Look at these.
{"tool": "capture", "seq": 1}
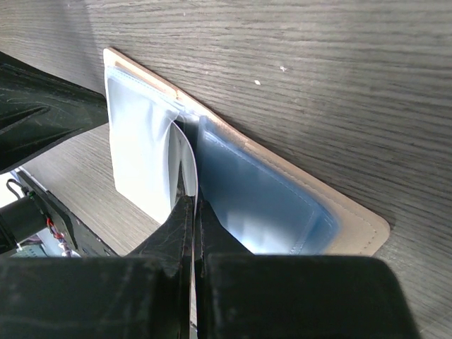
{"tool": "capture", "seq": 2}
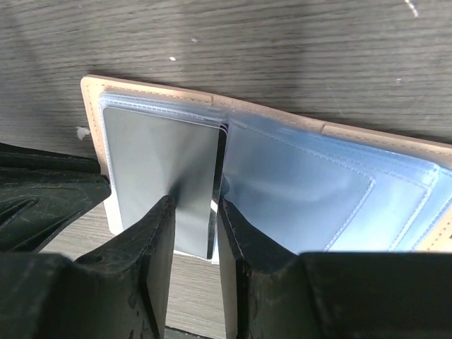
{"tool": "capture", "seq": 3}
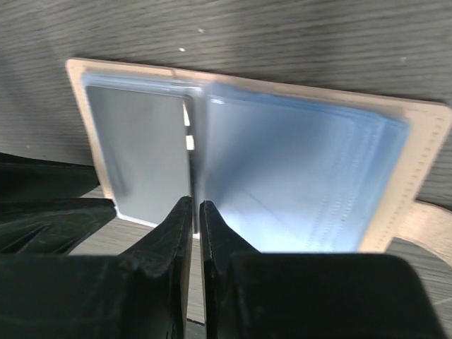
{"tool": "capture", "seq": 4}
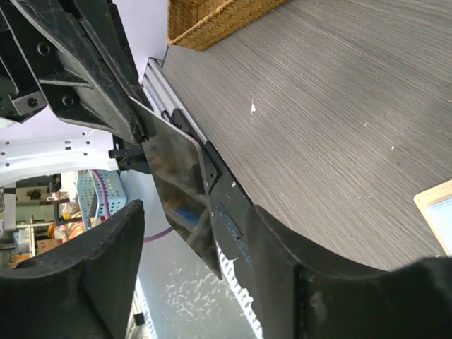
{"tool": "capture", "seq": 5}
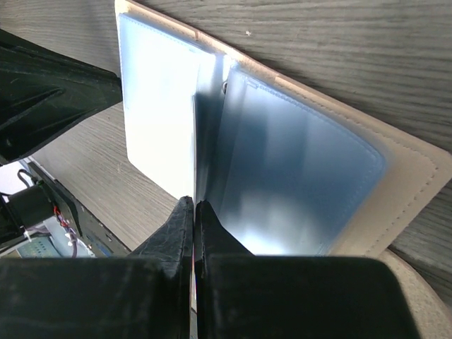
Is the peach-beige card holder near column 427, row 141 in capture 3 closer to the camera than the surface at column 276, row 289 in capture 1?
no
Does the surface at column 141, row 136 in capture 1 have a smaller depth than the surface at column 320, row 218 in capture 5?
no
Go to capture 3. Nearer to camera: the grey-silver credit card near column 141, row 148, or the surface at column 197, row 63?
the surface at column 197, row 63
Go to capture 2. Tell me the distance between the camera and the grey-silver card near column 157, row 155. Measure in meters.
0.137 meters
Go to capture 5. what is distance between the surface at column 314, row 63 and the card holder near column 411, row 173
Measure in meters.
0.045 meters
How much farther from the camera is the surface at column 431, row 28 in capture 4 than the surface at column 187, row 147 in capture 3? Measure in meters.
0.112 meters
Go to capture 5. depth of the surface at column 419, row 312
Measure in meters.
0.109 meters
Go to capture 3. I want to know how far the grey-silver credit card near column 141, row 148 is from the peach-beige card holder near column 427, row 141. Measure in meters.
0.124 meters
